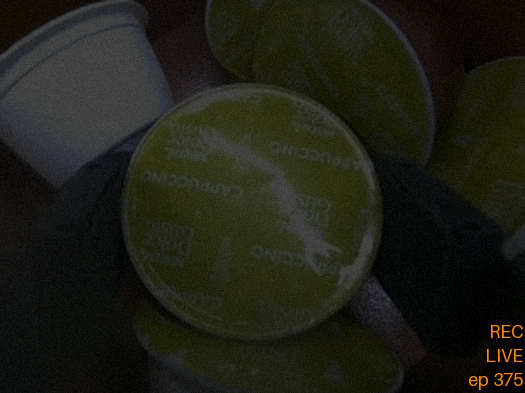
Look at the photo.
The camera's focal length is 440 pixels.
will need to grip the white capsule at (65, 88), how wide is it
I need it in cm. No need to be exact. Around 3 cm, I'd say.
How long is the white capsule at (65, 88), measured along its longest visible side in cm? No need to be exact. Around 4 cm long.
